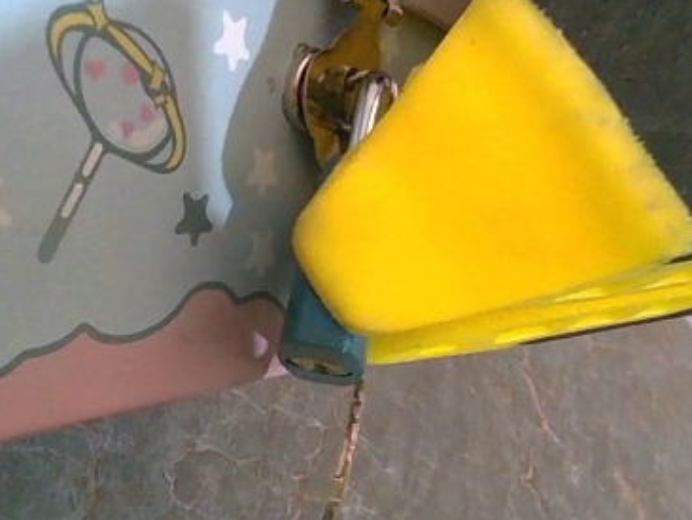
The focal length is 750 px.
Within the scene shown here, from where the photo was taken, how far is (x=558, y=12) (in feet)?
0.257

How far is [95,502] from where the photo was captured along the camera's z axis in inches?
6.71

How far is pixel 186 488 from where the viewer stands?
0.625 feet

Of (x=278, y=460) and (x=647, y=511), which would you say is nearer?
(x=278, y=460)

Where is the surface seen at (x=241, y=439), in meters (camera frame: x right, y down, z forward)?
(-0.031, 0.053, 0.215)

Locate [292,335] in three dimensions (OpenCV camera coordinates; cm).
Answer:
(-0.6, 0.9, 8.5)

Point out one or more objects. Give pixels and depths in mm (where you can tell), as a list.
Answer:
- tiny blue padlock [318,348]: 84 mm
- thin pale key [352,445]

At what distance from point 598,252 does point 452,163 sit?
17 mm

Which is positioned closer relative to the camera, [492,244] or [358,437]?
[492,244]

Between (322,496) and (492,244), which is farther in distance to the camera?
(322,496)

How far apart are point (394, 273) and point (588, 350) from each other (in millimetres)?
392

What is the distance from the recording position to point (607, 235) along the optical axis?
0.074 meters

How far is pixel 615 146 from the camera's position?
0.244ft

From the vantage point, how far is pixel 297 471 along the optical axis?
0.221 metres

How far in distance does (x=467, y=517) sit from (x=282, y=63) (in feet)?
0.694

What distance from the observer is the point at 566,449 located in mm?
343

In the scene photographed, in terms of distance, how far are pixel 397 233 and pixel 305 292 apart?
0.56 inches

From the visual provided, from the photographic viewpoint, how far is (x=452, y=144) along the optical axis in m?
0.078
